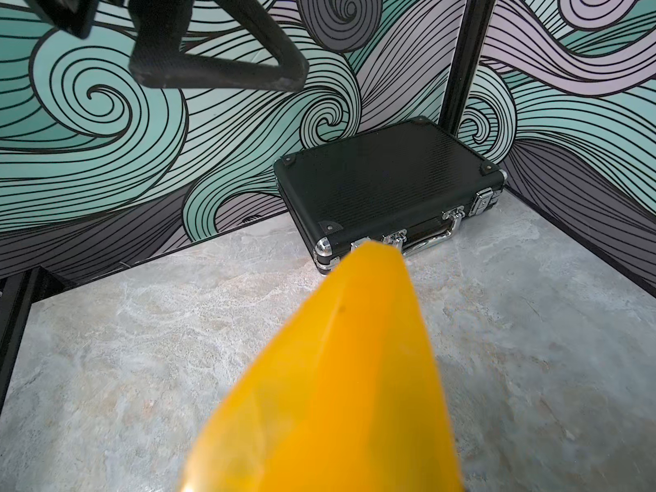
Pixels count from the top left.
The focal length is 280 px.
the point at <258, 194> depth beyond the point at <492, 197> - 69 mm
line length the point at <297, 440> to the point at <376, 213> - 314 mm
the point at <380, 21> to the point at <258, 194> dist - 297 mm
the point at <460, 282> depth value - 365 mm
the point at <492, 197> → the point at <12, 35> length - 573 mm
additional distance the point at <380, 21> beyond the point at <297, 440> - 315 mm
